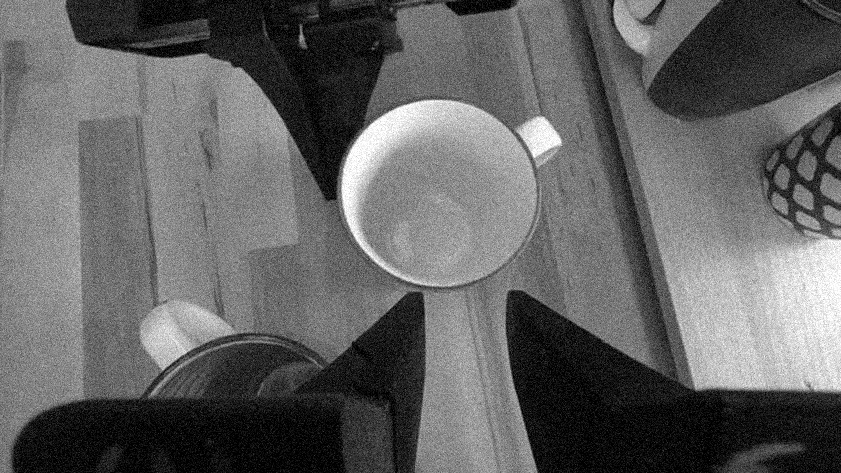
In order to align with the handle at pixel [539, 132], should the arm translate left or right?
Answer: Right.
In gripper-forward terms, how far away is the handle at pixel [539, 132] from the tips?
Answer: 4.1 in.
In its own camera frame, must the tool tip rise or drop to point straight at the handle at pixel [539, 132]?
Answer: Up.
